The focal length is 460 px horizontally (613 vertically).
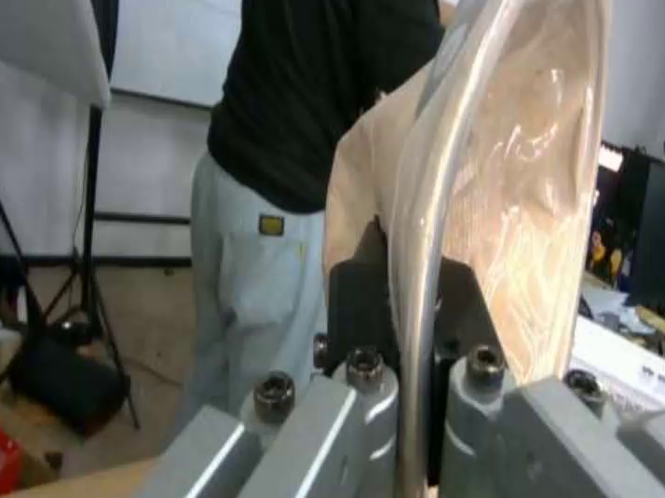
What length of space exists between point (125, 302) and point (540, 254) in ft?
8.54

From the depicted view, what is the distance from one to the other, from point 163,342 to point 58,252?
84.4cm

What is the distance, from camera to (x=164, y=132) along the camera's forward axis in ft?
8.81

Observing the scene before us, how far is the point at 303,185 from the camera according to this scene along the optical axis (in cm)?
91.1

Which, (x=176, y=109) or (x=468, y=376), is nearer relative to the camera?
(x=468, y=376)

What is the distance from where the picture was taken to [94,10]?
1329 mm

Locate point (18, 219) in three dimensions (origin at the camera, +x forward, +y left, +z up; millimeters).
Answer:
(2491, 1684, 120)

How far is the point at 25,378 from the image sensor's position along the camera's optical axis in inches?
68.85

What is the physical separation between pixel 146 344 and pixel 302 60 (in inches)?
69.21

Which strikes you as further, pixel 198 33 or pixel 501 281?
pixel 198 33

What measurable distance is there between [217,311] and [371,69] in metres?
0.54

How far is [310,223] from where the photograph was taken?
3.108 feet

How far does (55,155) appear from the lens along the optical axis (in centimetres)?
250.2

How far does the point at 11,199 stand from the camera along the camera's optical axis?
2456 millimetres

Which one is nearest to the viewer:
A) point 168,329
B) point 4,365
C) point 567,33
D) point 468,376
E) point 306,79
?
point 468,376

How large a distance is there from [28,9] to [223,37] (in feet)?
4.10

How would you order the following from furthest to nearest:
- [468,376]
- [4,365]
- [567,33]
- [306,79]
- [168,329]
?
[168,329] > [4,365] > [306,79] > [567,33] > [468,376]

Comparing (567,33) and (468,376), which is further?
(567,33)

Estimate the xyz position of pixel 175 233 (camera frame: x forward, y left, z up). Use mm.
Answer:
(2867, 974, 73)

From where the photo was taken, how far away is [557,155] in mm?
181

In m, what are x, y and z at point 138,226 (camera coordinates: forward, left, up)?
(2.746, 1.152, 0.099)

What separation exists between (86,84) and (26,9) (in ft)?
0.71

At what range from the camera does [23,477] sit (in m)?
1.12
